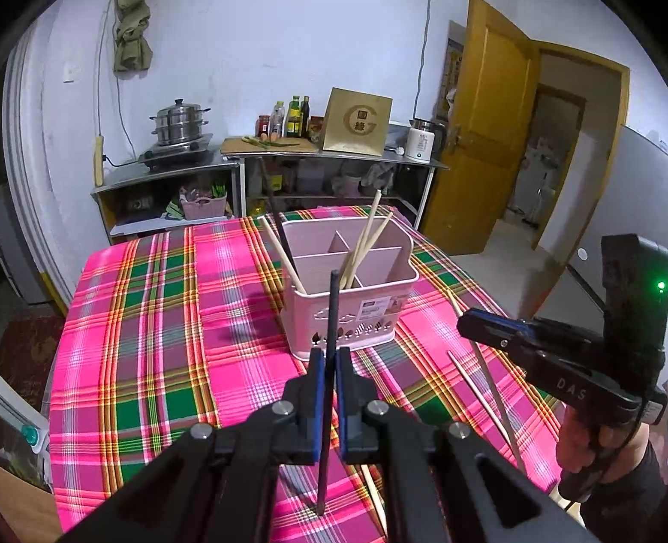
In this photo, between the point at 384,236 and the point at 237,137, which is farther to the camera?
the point at 237,137

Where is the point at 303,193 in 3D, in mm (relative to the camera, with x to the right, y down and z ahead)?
(-182, -470, 1535)

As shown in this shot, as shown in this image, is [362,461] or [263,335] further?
[263,335]

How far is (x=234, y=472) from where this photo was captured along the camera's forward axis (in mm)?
49

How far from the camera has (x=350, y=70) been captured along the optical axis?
4.080 feet

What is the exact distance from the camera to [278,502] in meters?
0.17

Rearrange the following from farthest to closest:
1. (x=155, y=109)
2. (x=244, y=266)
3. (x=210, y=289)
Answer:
(x=155, y=109), (x=244, y=266), (x=210, y=289)

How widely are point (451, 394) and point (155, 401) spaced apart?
0.36 metres

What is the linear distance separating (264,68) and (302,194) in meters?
0.82

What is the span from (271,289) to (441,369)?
0.909ft

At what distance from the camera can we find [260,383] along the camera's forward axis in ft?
0.90

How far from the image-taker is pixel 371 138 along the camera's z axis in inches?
44.99

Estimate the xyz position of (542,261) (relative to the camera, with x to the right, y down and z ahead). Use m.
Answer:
(2.362, -0.151, 2.296)

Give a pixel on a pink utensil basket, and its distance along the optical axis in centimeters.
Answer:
(349,293), 26.2 centimeters

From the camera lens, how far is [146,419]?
205 millimetres

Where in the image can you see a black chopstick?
(329, 378)

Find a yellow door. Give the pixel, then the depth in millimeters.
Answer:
[482, 122], 1272 millimeters

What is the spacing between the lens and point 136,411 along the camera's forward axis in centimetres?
20.8

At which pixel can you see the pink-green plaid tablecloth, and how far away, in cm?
(160, 336), 29.8 cm

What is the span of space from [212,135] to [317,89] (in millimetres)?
657

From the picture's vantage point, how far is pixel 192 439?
0.06 meters
